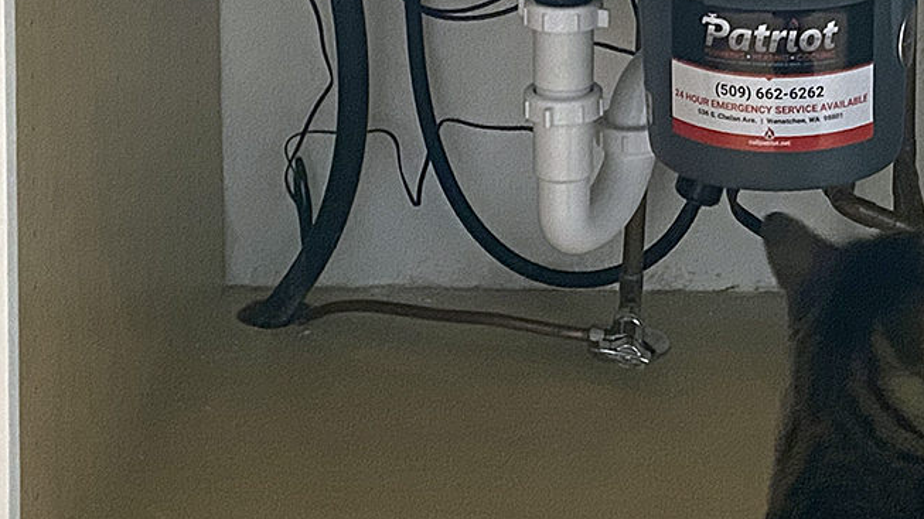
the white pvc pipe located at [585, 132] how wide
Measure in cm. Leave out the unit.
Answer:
7.3
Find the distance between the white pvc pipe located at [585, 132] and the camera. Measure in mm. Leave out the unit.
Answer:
2115
